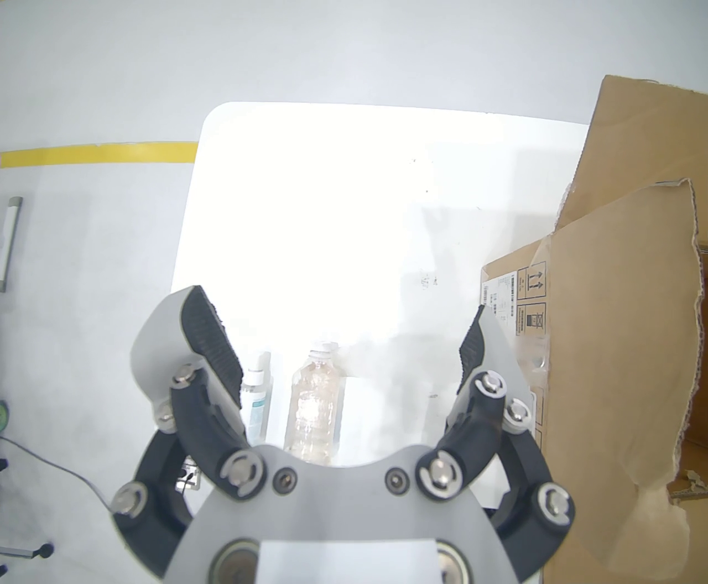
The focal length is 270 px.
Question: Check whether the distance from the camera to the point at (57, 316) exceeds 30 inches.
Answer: yes

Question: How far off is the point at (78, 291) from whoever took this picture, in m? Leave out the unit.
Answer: 1.111

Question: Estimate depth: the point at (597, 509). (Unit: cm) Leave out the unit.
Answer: 15.1

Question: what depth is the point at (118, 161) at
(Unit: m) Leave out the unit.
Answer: 1.157

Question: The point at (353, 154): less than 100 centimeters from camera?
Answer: yes

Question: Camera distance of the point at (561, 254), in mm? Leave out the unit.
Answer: 210

